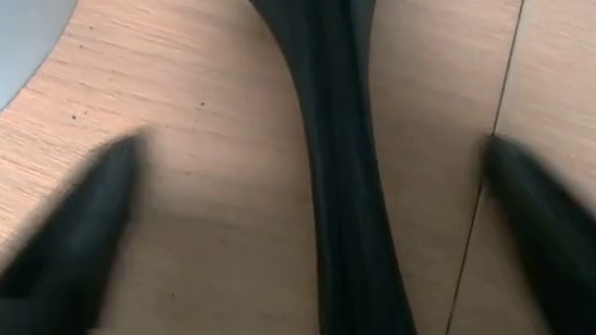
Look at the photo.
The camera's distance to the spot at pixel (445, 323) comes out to 139 millimetres.
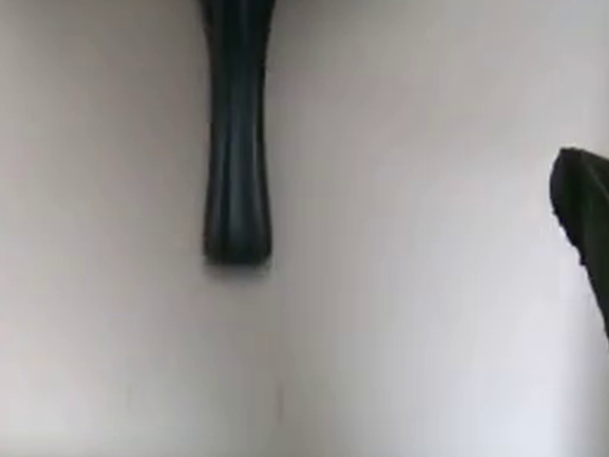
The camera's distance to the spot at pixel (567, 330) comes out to 264 millimetres.
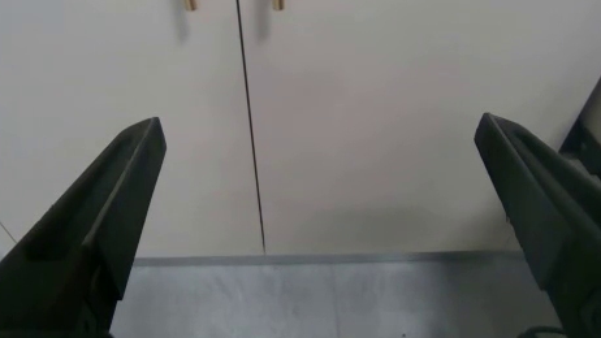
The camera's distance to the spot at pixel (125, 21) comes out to 397 millimetres.
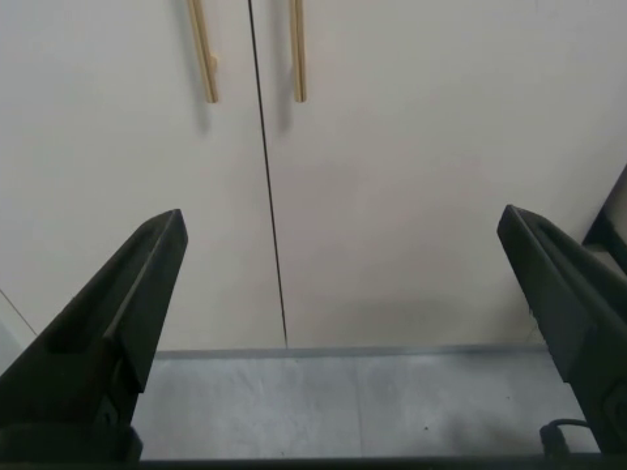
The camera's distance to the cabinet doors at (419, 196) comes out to 487 millimetres.
